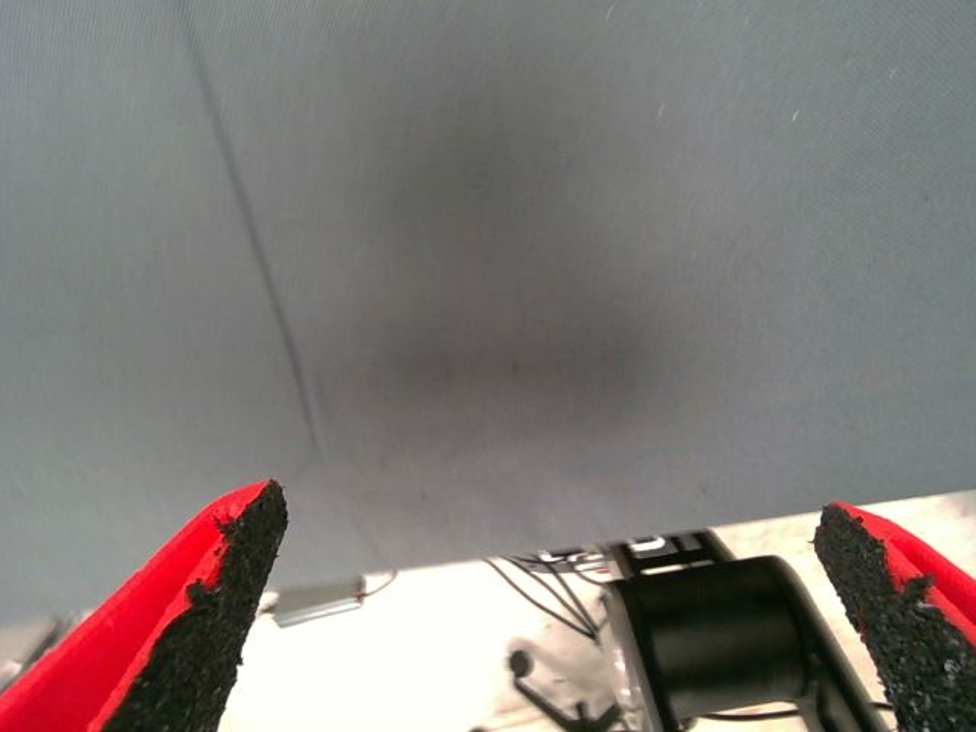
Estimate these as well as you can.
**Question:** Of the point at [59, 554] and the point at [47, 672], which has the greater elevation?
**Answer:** the point at [47, 672]

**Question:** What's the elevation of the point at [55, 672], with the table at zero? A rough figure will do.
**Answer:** 129 millimetres

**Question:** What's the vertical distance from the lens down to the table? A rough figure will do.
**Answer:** 171 millimetres

